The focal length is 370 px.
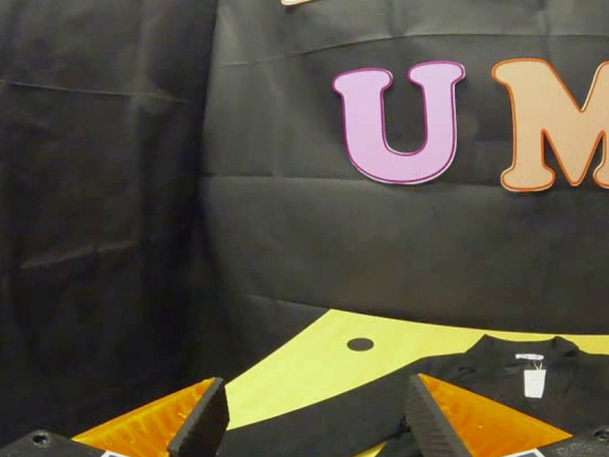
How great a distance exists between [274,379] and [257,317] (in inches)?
17.57

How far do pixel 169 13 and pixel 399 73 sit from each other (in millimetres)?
688

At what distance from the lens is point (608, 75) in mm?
454

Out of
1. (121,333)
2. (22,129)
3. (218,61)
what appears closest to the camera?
(22,129)

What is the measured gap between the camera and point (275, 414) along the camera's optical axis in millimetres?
458

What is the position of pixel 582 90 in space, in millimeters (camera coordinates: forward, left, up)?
(500, -544, 301)

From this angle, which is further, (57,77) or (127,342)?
(127,342)

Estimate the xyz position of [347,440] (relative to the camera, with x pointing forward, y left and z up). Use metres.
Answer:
(0.383, -0.050, -0.307)

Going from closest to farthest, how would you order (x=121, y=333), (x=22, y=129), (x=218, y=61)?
(x=22, y=129) < (x=121, y=333) < (x=218, y=61)

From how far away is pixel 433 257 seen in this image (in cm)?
73.2

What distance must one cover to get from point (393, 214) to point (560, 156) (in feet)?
1.261

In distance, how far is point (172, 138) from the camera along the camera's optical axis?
872 mm

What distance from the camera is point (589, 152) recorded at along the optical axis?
521mm

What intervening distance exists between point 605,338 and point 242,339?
958mm

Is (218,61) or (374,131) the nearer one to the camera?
(374,131)

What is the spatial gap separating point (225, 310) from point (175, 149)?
0.546 metres

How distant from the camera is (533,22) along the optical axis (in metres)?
0.518

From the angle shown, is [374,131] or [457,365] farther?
[374,131]

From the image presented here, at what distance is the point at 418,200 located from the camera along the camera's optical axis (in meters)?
0.730

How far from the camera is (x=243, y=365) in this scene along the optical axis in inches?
41.90

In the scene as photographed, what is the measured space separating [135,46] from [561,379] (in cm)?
120.3

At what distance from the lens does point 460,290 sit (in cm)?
71.1

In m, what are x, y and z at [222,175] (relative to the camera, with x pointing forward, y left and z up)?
(0.965, 0.229, 0.164)
